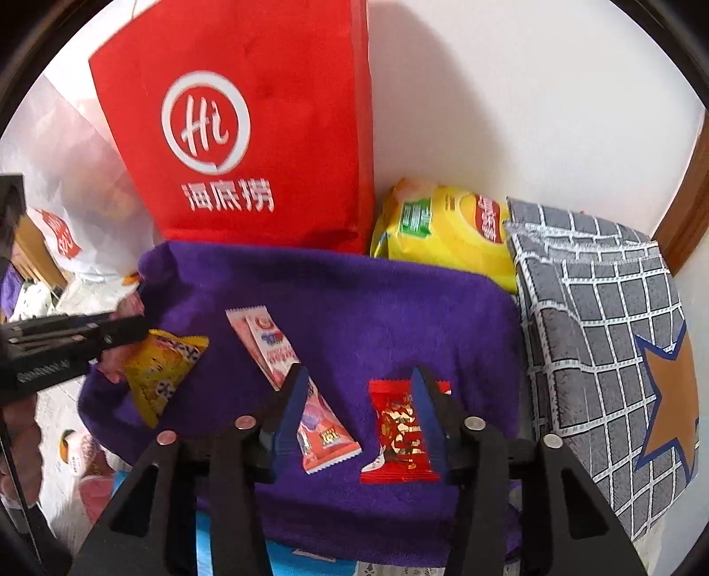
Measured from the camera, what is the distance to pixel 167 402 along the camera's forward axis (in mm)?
170

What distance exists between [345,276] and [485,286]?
114mm

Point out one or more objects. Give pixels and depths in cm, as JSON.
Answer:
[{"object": "long pink snack stick", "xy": [272, 348], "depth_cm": 17.3}, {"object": "red candy packet", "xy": [399, 434], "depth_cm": 14.8}]

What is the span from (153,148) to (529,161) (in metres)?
0.366

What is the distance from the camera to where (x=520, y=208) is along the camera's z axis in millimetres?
221

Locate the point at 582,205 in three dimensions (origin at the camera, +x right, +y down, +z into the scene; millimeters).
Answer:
(286, -123, 246)

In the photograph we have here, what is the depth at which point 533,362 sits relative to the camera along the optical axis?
18.2 cm

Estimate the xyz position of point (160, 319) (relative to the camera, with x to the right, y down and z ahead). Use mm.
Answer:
(-201, 18, 221)

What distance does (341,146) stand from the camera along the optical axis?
0.481 ft

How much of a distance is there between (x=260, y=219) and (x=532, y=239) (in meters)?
0.226

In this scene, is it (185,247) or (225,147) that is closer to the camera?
(225,147)

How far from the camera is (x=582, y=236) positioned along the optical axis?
0.202 m

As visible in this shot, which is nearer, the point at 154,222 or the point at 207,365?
the point at 207,365

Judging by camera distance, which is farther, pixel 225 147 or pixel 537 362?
pixel 537 362

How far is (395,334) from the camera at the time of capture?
0.686 ft

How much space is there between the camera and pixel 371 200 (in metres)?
0.245

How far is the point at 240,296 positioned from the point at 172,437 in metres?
0.186

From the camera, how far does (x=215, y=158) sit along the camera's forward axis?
16.2 centimetres
